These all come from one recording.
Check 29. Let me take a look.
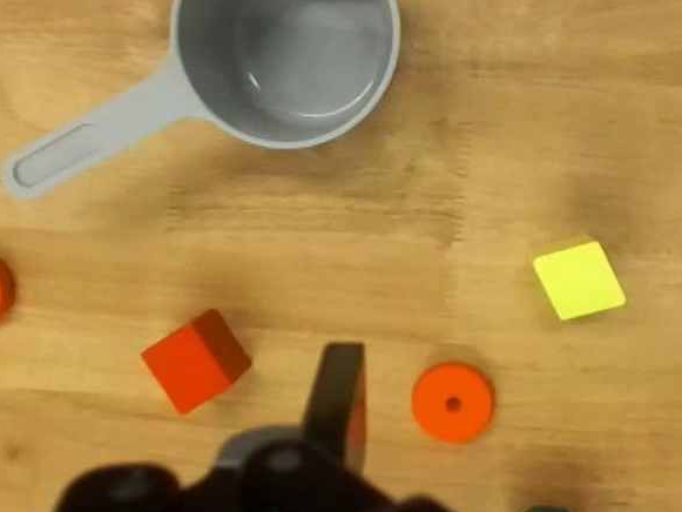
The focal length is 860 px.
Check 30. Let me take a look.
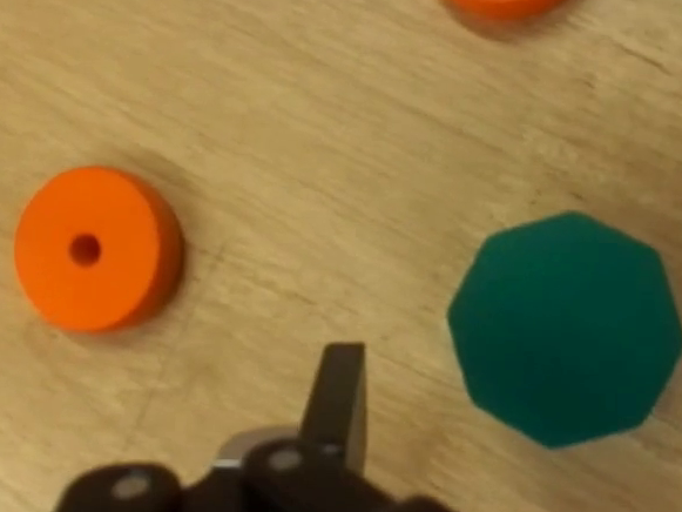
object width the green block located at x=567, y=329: 1.4 inches
